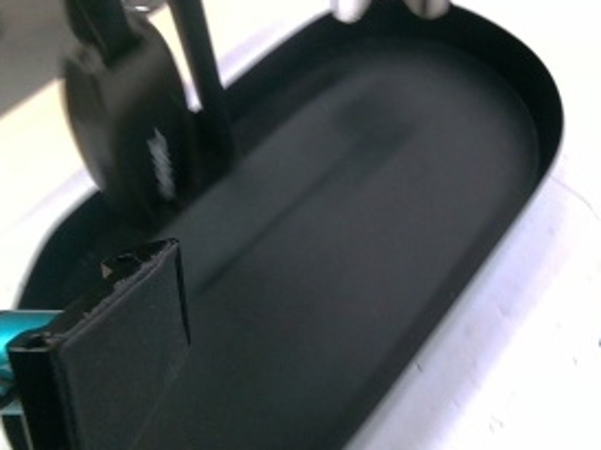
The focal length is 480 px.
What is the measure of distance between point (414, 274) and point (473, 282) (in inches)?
1.11

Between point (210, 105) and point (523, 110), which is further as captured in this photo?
point (523, 110)

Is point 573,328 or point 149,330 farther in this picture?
point 573,328

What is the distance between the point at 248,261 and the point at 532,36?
23.2 centimetres

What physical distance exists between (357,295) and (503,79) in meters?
0.159

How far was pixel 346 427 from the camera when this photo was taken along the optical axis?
0.635 ft

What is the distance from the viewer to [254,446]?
194mm

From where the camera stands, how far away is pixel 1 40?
1.232m

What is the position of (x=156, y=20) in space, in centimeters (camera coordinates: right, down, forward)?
(-9.7, -13.9, 33.7)

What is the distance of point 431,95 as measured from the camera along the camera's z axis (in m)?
0.274

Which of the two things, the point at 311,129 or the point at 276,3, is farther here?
the point at 276,3

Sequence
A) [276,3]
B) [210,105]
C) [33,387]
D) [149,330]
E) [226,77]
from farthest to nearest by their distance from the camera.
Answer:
1. [276,3]
2. [226,77]
3. [210,105]
4. [149,330]
5. [33,387]

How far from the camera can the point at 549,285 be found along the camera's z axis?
217 millimetres

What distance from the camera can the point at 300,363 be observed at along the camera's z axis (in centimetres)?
20.8

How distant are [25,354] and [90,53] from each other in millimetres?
148

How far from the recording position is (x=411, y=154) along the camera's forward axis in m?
0.255

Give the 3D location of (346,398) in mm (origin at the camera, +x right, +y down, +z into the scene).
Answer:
(20, 74, 200)

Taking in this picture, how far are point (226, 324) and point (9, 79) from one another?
1.207 meters

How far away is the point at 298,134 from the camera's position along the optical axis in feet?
0.871

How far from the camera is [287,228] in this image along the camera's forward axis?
0.240 metres

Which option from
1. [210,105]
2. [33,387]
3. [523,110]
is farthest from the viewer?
[523,110]

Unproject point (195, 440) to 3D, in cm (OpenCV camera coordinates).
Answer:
(-4.3, 8.9, 19.7)

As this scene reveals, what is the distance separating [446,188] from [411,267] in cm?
4.9
